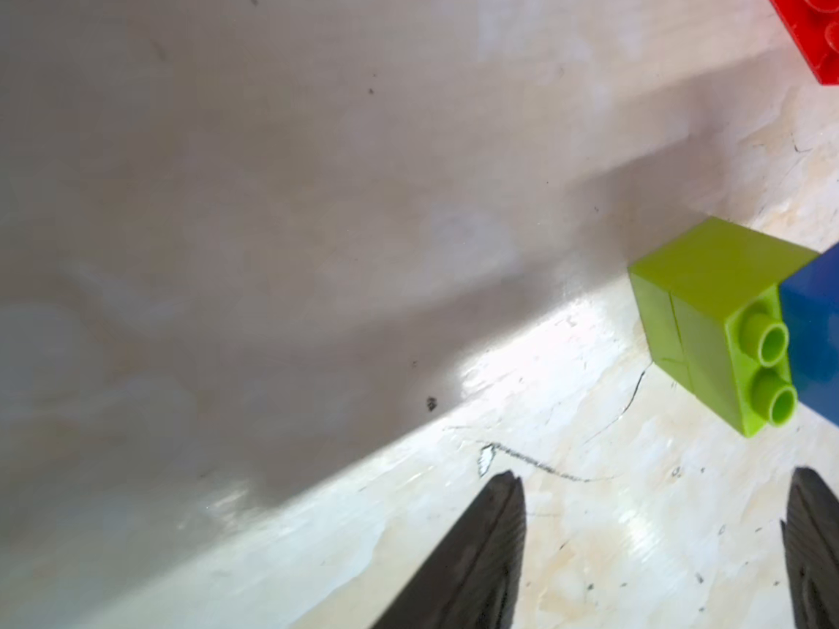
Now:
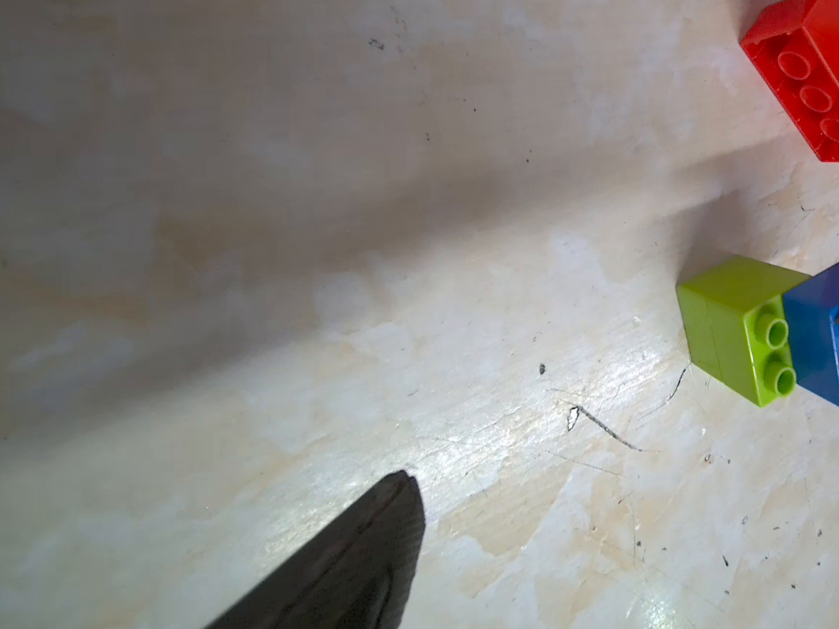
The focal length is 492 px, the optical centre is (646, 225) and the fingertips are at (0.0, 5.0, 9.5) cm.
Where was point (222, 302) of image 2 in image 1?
out of view
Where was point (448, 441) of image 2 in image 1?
[284, 528]
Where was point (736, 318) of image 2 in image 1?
[714, 325]
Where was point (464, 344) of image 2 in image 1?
[290, 389]
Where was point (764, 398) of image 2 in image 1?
[753, 427]
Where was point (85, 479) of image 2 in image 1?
out of view
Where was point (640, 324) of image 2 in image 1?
[579, 323]
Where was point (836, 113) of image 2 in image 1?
out of view
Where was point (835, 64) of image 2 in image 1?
out of view
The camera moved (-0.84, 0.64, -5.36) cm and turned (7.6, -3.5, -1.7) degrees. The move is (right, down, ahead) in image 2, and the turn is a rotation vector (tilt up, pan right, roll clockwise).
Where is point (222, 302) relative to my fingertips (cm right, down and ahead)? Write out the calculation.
Same point in image 1: out of view, so can't triangulate
Depth by eye ≈ 11.7 cm
Right of the camera = (x - centre x) × depth / focal length = (222 - 646) × 11.7 / 492 = -10.1 cm
Down from the camera = (y - centre y) × depth / focal length = (302 - 225) × 11.7 / 492 = 1.8 cm
From the fingertips = (right, down, depth) - fingertips = (-10.1, 1.8, 11.7) - (0.0, 5.0, 9.5) = (-10.1, -3.2, 2.2) cm
Is that point where the fingertips would close? no
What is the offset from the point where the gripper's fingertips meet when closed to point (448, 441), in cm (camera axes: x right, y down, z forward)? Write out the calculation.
Same point in image 1: (284, 528)
Lens distortion: small
Without the rotation = (284, 528) rotated by (-7.6, 3.5, 1.7) degrees = (287, 598)
Parallax in x = 287 - 448 = -161 px
Pixels from centre = 287 - 646 = -359 px
Depth = (focal length × move right - pixels from centre × move ahead) / parallax = (492 × (-0.84) - (-359) × (-5.36)) / (-161) = (-413.28 - 1924.24) / (-161) = -2337.52 / (-161) = 14.5 cm
Right of the camera ≈ -5.9 cm
Down from the camera ≈ 6.0 cm
From the fingertips = (right, down, depth) - fingertips = (-5.9, 6.0, 14.5) - (0.0, 5.0, 9.5) = (-5.9, 1.0, 5.0) cm
Is that point where the fingertips would close? no
